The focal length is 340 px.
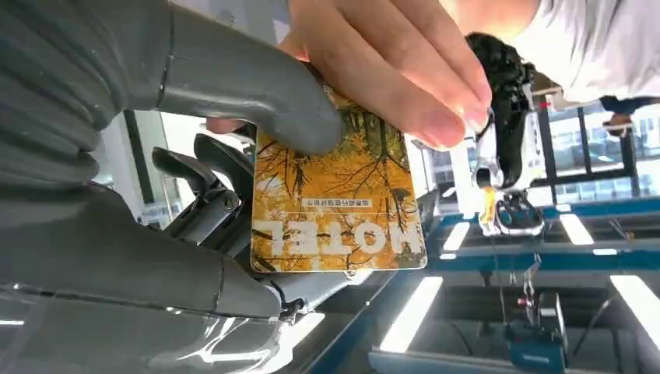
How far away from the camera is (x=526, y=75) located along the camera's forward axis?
1.727 metres

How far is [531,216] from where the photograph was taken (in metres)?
1.812

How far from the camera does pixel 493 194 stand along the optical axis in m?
1.796
